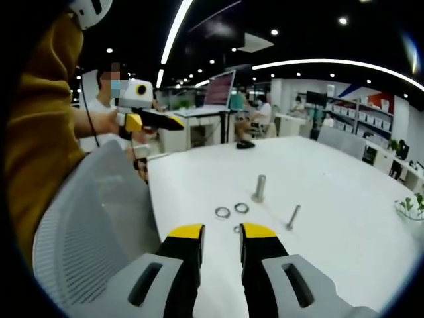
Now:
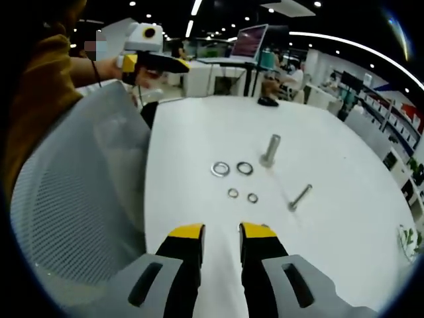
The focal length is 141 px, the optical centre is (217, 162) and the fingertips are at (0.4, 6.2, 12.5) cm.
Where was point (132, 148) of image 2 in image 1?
[132, 204]
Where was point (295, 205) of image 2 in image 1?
[291, 224]
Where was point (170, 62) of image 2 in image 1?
[164, 120]
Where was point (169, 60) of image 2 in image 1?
[163, 118]
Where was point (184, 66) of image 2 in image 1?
[178, 124]
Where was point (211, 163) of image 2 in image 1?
[213, 210]
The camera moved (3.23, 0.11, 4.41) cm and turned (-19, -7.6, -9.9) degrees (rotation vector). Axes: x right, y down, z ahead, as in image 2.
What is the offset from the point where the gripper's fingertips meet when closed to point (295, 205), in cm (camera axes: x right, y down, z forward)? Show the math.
In image 1: (291, 224)
Lens distortion: too large to triangulate
Estimated depth ≈ 19.4 cm
Right of the camera ≈ 12.6 cm
Down from the camera ≈ 6.9 cm
From the fingertips = (right, down, depth) − fingertips = (12.6, 6.9, 19.4) − (0.4, 6.2, 12.5) = (12.2, 0.7, 6.9) cm
If I closed now, would that point be between the fingertips? no
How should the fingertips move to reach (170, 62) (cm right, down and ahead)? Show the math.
In image 1: (164, 120)
Lens distortion: too large to triangulate
Estimated depth ≈ 18.9 cm
Right of the camera ≈ -8.1 cm
Down from the camera ≈ -17.3 cm
From the fingertips = (right, down, depth) − fingertips = (-8.1, -17.3, 18.9) − (0.4, 6.2, 12.5) = (-8.5, -23.5, 6.4) cm
If I closed now, would that point be between the fingertips? no
